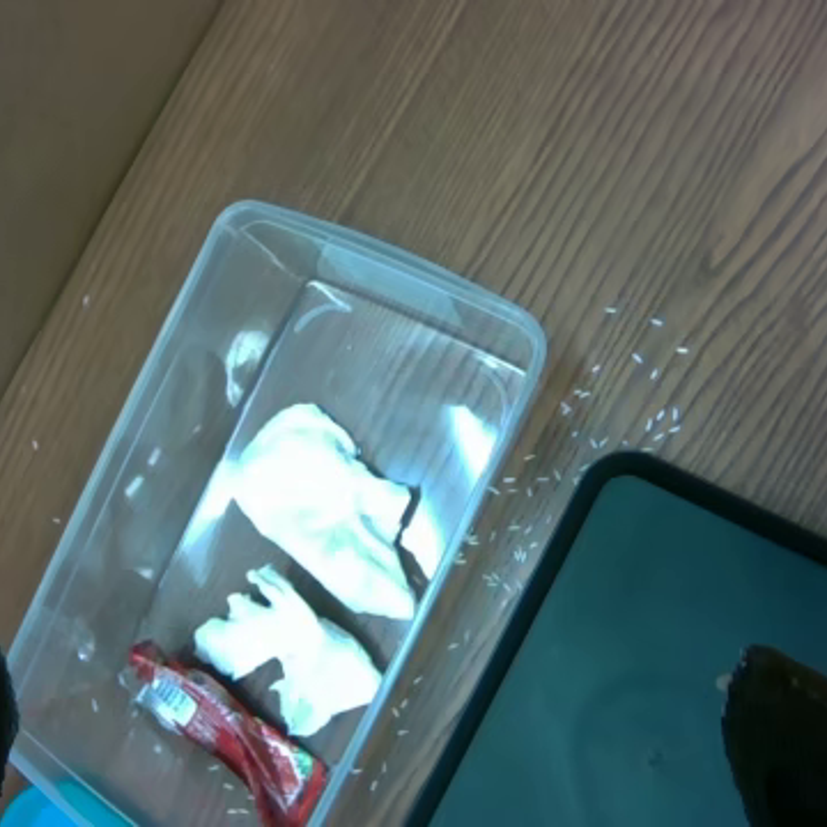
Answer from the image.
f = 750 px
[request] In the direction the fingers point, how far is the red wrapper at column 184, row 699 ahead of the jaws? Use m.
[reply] 0.256
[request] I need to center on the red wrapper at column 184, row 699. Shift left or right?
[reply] left
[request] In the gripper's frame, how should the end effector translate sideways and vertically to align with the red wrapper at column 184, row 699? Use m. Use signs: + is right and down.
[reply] -0.108, 0.267
